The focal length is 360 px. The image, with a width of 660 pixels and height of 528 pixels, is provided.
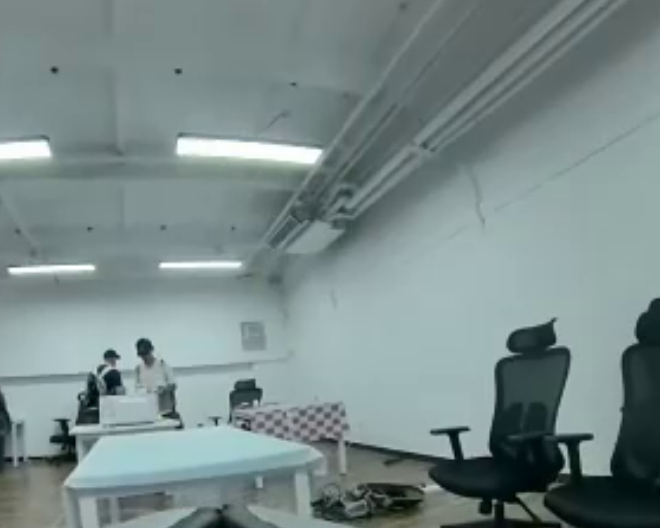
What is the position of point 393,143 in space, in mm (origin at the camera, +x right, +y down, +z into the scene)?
(722, -1317, 4042)

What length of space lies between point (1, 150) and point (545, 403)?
383.9cm

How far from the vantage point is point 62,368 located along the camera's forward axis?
4.461m

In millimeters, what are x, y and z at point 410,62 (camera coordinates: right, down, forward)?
(801, -1845, 3286)

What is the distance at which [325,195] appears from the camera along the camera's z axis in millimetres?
4581

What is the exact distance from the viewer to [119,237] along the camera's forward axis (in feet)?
16.001

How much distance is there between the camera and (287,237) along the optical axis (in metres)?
5.034

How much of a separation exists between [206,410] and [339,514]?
13.083ft

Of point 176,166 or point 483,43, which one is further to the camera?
point 176,166

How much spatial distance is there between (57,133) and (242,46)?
2.053 meters

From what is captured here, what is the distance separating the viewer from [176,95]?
314.3cm

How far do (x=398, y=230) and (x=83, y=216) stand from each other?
4.142 m

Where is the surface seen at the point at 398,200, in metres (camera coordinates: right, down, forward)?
(0.810, -0.750, 4.368)

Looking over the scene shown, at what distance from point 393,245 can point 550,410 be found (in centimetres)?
291.1

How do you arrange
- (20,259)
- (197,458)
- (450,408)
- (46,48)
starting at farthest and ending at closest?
(20,259) > (450,408) > (46,48) > (197,458)

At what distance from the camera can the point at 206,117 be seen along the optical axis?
3.498m

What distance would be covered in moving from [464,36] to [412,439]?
398.9cm

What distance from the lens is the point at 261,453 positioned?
1123mm

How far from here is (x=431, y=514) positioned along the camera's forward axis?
2.105 meters

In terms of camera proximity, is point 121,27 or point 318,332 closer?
point 121,27

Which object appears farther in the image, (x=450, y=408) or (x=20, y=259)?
(x=20, y=259)

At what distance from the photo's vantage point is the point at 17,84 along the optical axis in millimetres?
2281

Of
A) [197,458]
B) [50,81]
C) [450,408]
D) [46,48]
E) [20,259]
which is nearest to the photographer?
[197,458]
